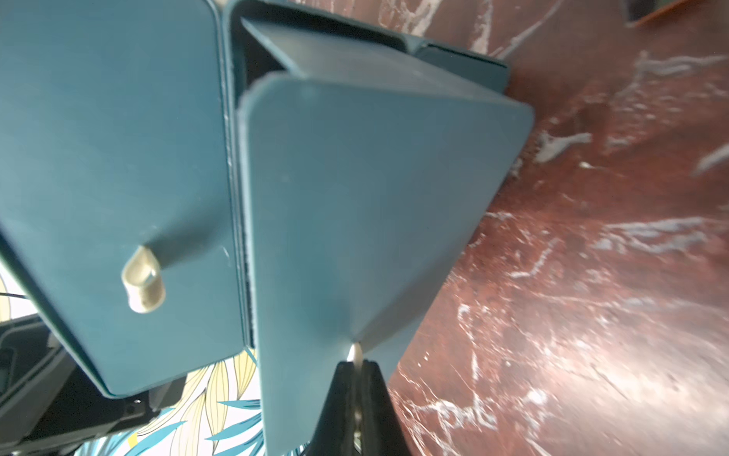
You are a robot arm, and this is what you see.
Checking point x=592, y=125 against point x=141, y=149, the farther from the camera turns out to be point x=592, y=125.
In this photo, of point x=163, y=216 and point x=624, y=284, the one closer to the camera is point x=163, y=216.
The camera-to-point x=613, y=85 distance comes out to 12.1 cm.
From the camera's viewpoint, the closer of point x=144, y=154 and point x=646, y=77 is point x=144, y=154.
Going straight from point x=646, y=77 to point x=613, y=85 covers 1.0 cm.
